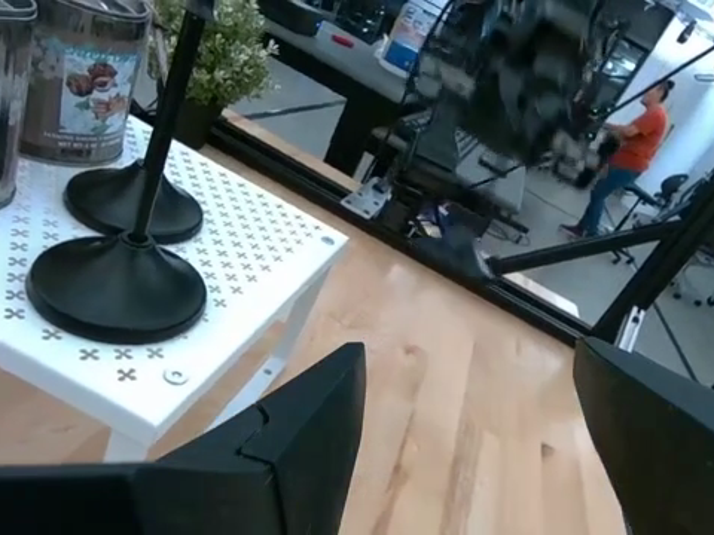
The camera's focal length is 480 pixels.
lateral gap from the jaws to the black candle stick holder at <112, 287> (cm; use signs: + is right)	-14
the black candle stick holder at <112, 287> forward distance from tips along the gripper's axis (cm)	8
